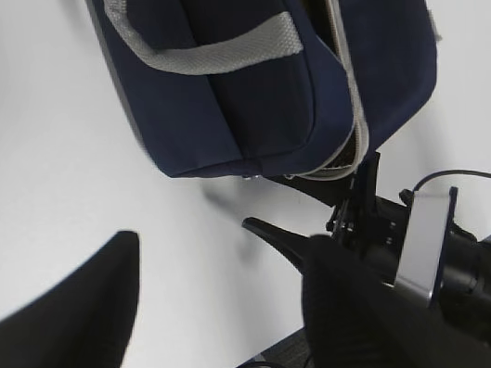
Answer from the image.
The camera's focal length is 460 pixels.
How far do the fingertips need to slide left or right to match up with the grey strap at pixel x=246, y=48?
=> right by 1.1 cm
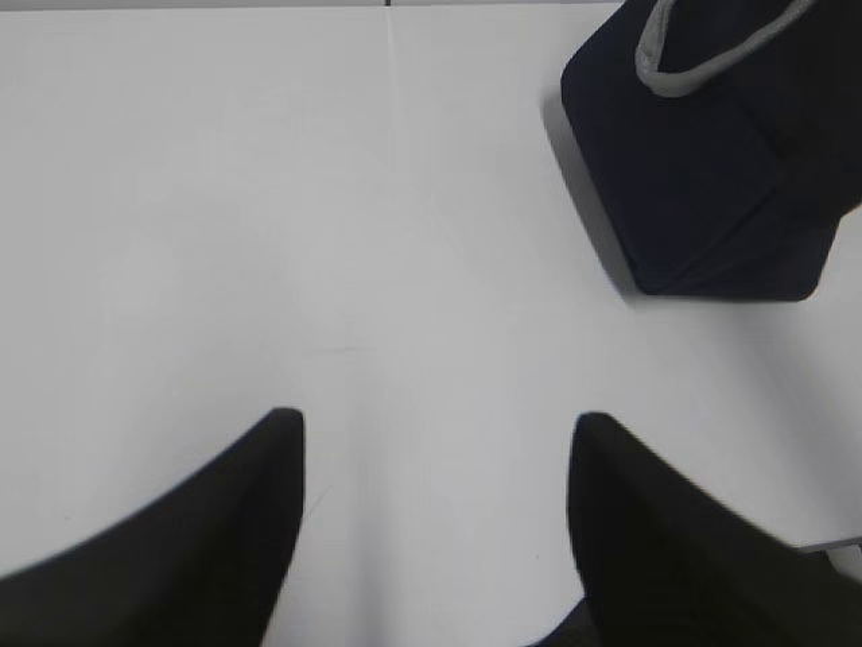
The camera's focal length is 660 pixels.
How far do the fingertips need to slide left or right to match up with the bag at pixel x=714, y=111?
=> right by 16.1 cm
